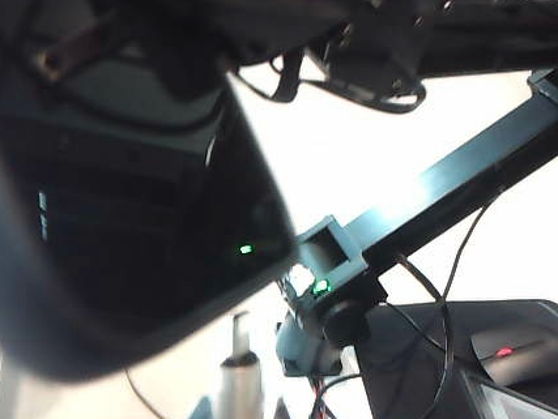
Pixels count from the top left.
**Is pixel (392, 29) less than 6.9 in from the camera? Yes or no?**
no

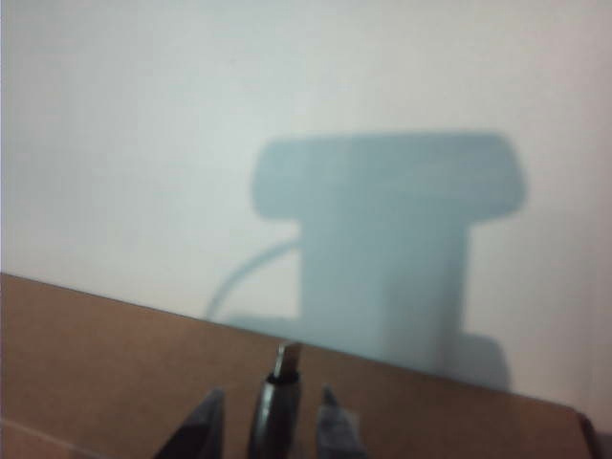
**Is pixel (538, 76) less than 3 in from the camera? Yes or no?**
no

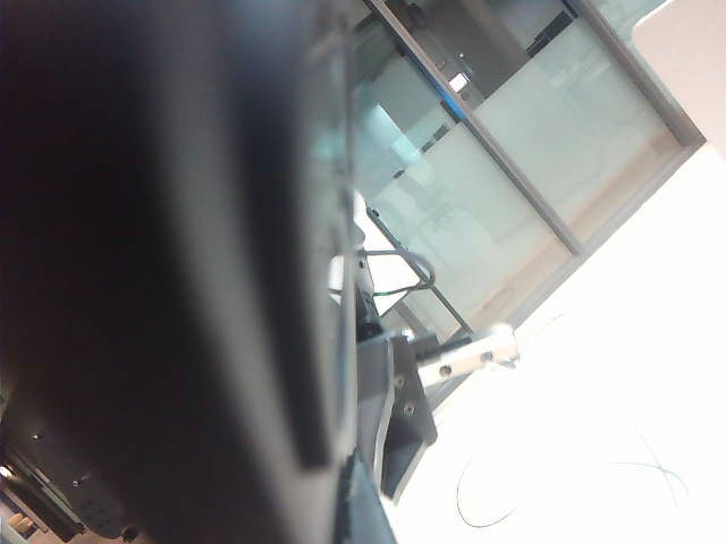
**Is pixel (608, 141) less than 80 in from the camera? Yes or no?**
no

